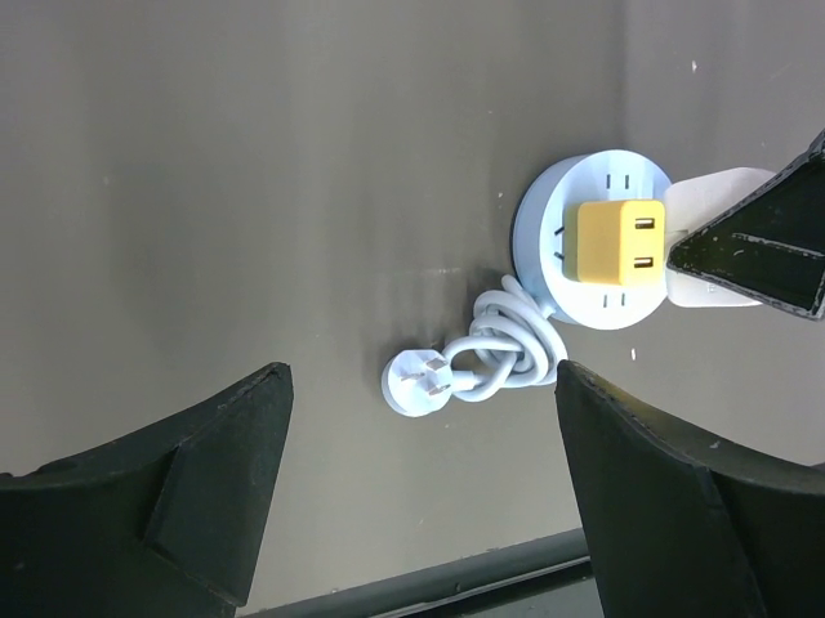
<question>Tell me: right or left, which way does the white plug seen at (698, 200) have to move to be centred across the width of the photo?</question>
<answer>Left.</answer>
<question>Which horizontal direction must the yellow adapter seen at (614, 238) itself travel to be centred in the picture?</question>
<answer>Left.</answer>
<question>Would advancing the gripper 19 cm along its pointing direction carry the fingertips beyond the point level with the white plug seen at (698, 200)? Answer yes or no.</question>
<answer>Yes.</answer>
